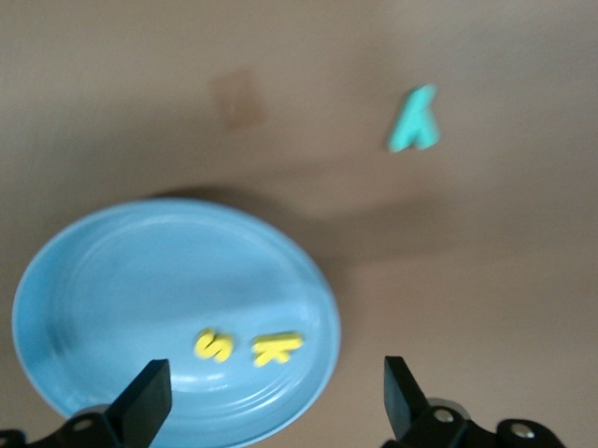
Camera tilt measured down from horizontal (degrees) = 68 degrees
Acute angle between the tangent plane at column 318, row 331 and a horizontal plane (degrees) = 39 degrees
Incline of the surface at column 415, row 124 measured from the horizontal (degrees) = 6 degrees
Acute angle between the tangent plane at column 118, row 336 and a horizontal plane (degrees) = 5 degrees
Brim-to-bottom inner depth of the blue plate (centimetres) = 2 cm
